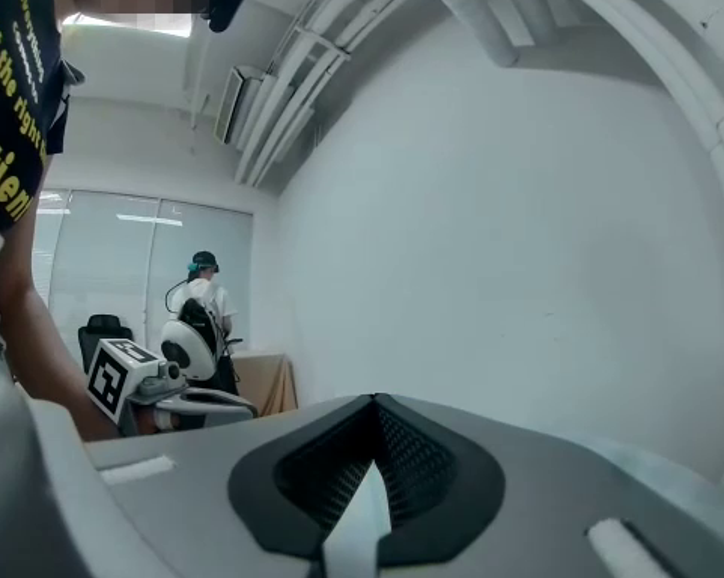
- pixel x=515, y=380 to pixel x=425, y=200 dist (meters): 0.79
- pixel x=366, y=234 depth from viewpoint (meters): 1.24
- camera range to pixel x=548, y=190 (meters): 0.54
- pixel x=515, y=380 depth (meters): 0.61
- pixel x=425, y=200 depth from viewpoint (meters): 0.92
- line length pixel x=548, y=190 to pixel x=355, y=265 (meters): 1.00
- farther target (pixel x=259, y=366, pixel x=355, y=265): pixel x=259, y=366
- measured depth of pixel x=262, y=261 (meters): 2.62
